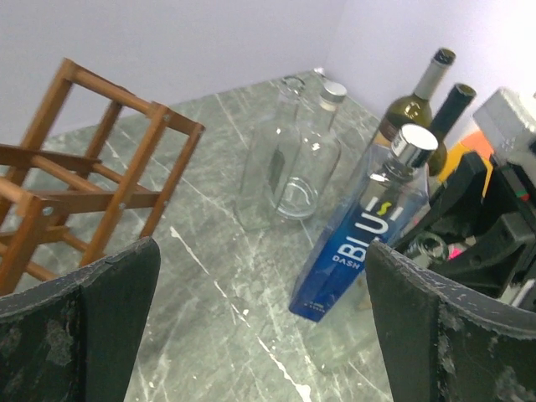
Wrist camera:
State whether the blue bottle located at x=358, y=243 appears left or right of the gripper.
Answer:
Right
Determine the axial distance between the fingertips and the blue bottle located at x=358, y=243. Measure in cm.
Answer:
13cm
